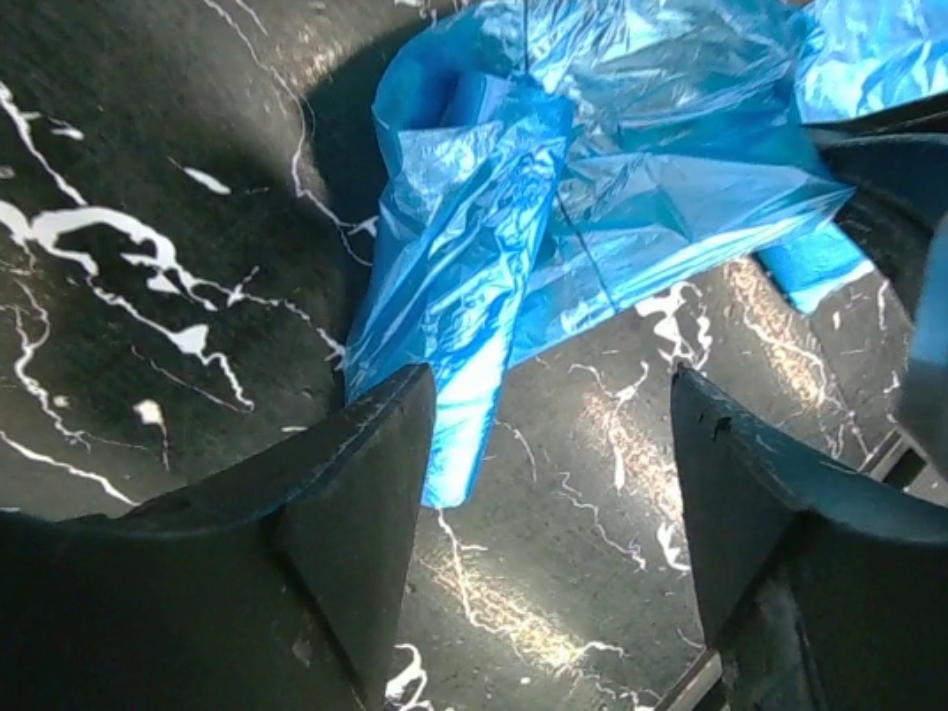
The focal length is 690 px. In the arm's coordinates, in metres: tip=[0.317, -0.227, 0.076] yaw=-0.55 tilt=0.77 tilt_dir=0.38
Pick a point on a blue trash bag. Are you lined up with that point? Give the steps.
Blue trash bag: pixel (593, 145)
Spot straight below the gripper: (491, 341)
Gap right in the picture ~ 0.043 m
Gap up in the picture ~ 0.046 m
Picture right, in the arm's axes = (cos(yaw), sin(yaw)) = (cos(-0.55), sin(-0.55)) = (0.853, -0.523)
Picture up, in the arm's axes = (-sin(yaw), cos(yaw)) = (0.523, 0.853)
Move = gap right * picture right + gap up * picture up = 0.043 * (0.853, -0.523) + 0.046 * (0.523, 0.853) = (0.061, 0.017) m
New position = tip + move = (0.317, -0.227) + (0.061, 0.017) = (0.378, -0.210) m
Distance to move = sqrt(0.061**2 + 0.017**2) = 0.063 m
Lined up (within 0.02 m)? 0.063 >= 0.02, so no
